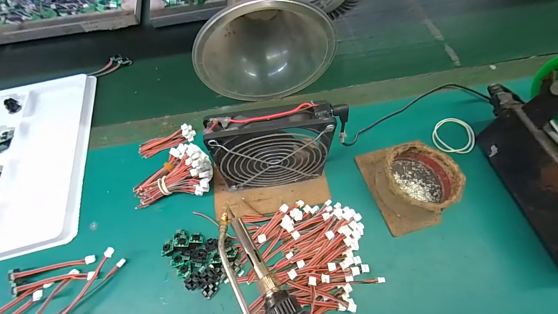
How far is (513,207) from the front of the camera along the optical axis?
0.955ft

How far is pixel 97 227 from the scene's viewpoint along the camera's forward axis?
29.6 cm

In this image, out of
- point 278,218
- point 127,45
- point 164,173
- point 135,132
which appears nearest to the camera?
point 278,218

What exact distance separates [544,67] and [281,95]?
30.8 centimetres

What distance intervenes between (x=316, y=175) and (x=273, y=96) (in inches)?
6.04

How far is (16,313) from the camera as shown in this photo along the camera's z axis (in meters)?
0.247

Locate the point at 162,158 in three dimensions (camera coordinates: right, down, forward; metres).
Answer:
(-0.168, 0.003, 0.349)

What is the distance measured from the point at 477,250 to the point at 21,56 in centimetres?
81.1

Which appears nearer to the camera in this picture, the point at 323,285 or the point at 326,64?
the point at 323,285

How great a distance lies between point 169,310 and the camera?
0.252m

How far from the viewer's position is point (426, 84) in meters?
0.385

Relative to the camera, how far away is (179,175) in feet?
0.968

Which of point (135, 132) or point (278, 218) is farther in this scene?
point (135, 132)

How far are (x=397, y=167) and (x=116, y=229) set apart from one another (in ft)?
1.189

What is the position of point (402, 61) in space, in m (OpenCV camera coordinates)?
(0.216, -0.168, 0.425)

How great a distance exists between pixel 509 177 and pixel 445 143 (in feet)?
0.259

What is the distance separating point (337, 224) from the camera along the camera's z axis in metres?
0.264

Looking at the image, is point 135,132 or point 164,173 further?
point 135,132

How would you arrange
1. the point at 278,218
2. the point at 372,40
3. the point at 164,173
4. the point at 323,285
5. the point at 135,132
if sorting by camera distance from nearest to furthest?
the point at 323,285
the point at 278,218
the point at 164,173
the point at 135,132
the point at 372,40

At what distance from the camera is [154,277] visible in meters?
0.267

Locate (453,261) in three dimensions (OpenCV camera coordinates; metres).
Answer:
(0.191, 0.115, 0.266)

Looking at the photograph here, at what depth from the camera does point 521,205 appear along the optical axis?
0.942ft

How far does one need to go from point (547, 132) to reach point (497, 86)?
0.305 feet
